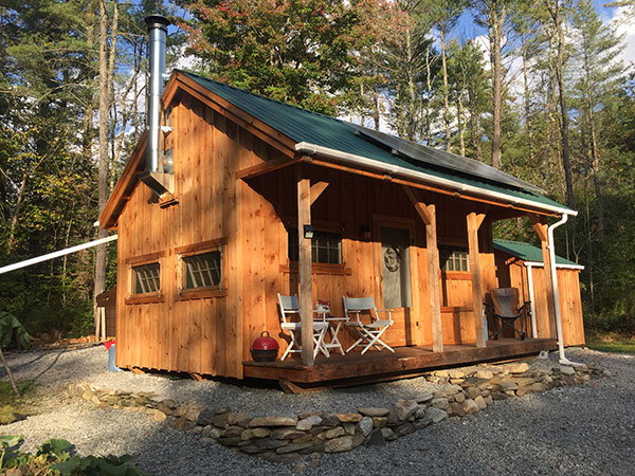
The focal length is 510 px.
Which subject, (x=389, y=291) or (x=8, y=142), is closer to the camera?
(x=389, y=291)

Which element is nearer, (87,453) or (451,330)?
(87,453)

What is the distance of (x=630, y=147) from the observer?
23312mm

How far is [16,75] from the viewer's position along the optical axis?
19766mm

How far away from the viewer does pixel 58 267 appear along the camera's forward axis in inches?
701

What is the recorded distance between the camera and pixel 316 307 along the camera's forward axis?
21.1 ft

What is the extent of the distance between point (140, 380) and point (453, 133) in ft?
74.1

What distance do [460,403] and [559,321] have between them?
11.9 feet

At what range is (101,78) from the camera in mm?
16297

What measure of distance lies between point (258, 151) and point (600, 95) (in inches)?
993

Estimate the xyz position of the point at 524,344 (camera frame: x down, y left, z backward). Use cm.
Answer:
(164, -319, -793)

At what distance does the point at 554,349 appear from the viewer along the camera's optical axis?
28.0 ft

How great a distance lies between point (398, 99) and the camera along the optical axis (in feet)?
78.7

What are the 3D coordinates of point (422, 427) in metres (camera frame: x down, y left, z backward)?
(1.85, -1.03, -5.01)

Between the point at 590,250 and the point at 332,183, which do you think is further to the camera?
the point at 590,250

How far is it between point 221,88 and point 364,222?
280 cm

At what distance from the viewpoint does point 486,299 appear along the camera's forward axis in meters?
9.57

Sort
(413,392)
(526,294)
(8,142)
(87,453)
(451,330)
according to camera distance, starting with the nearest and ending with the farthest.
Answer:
(87,453), (413,392), (451,330), (526,294), (8,142)

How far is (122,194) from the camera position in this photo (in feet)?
28.7

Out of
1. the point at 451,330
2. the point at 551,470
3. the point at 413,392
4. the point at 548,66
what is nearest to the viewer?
the point at 551,470

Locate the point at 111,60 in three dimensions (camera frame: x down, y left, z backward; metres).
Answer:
(-5.67, 6.58, -16.45)

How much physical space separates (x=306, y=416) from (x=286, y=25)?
1473 cm

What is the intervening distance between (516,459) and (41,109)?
833 inches
